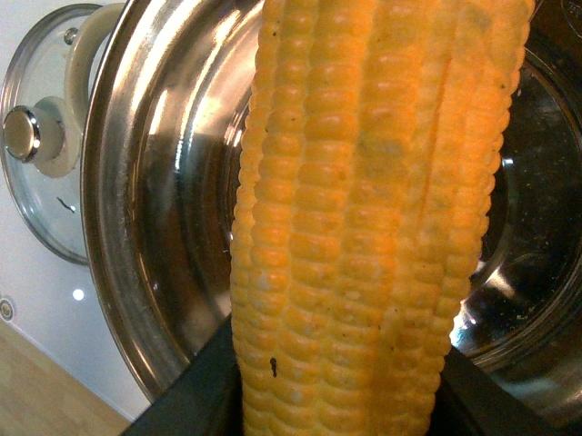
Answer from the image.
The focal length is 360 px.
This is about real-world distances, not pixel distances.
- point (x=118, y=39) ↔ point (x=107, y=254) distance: 4 inches
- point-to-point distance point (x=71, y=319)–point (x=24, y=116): 9 inches
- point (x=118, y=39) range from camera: 5 inches
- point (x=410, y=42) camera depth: 2 inches
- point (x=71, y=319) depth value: 15 inches
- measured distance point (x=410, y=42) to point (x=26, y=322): 20 inches
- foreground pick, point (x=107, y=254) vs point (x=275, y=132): point (x=275, y=132)
